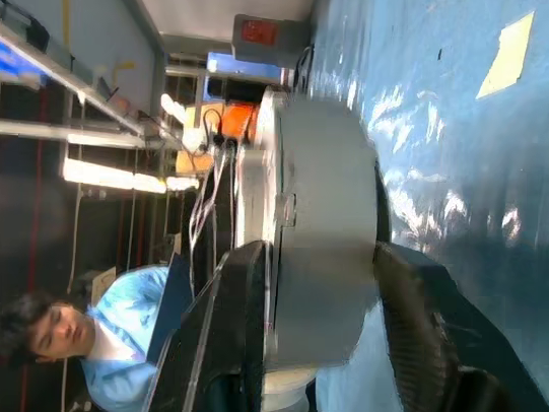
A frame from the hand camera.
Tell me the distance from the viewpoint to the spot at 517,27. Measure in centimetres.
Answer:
~14.2 cm
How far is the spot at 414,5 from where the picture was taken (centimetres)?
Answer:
~24.4 cm
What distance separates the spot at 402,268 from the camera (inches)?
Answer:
~3.2 in
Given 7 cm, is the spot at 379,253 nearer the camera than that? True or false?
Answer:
false
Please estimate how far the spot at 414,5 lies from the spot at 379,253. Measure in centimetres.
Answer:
~20.9 cm
